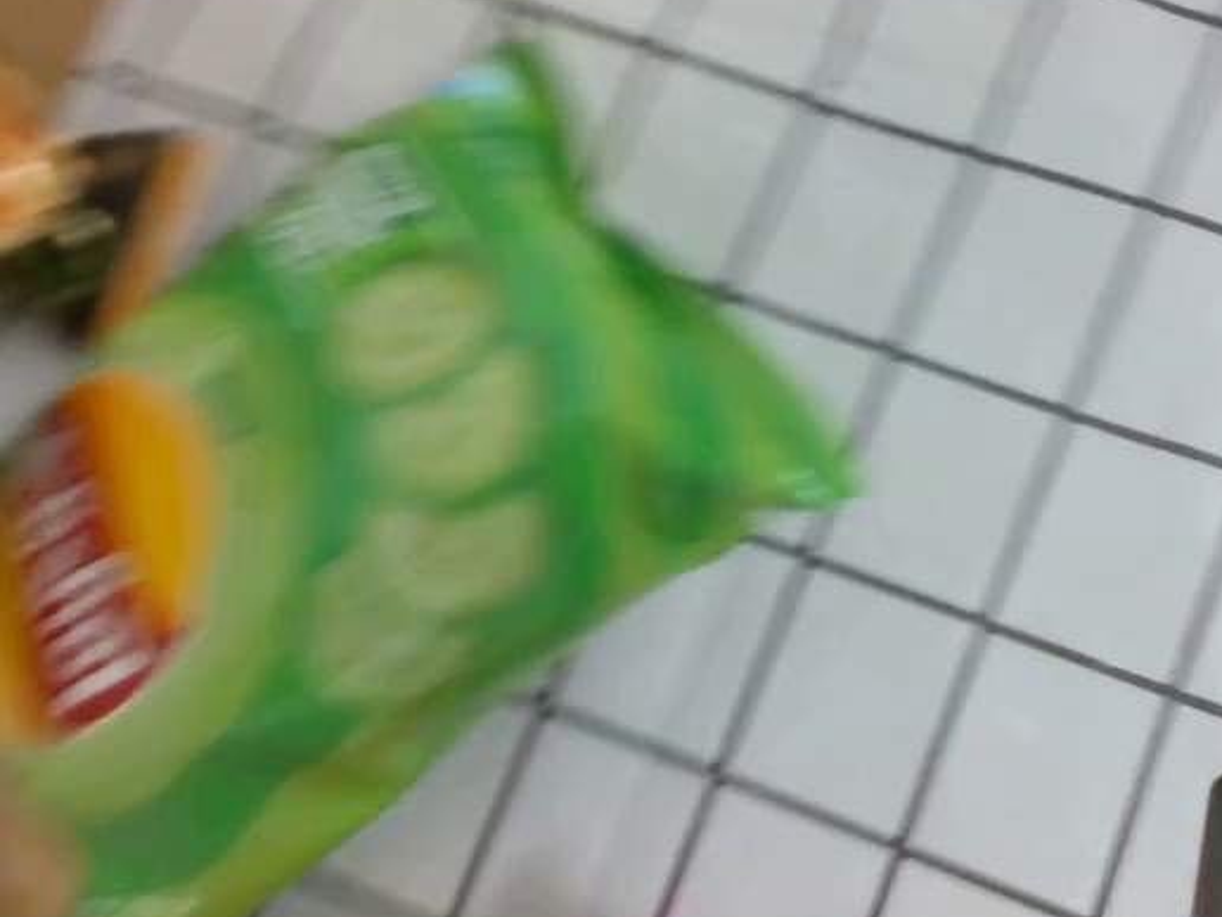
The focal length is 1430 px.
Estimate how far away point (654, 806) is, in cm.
29.4
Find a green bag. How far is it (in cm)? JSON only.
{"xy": [429, 420], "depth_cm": 24.0}
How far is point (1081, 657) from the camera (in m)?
0.29
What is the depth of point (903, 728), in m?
0.29
